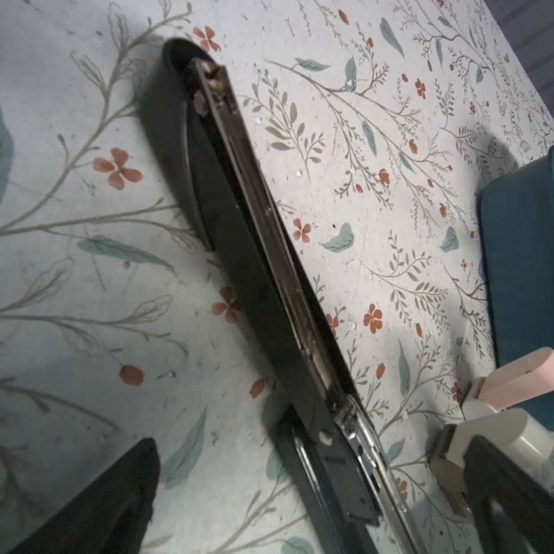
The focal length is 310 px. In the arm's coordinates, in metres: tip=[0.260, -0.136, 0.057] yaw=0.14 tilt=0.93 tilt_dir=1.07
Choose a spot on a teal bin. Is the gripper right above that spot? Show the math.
Teal bin: at (543, 249)
Where the gripper would land: (240, 430)
Offset right in the picture ≈ 0.234 m
Offset up in the picture ≈ 0.104 m
Picture right, in the arm's axes = (cos(yaw), sin(yaw)) = (cos(0.14), sin(0.14)) = (0.990, 0.140)
Picture up, in the arm's axes = (-sin(yaw), cos(yaw)) = (-0.140, 0.990)
Move = offset right × picture right + offset up × picture up = 0.234 × (0.990, 0.140) + 0.104 × (-0.140, 0.990) = (0.217, 0.136) m
Target = tip + move = (0.260, -0.136) + (0.217, 0.136) = (0.477, 0.000) m
Distance to move = √(0.217² + 0.136²) = 0.256 m
Lined up (within 0.02 m)? 0.256 ≥ 0.02, so no
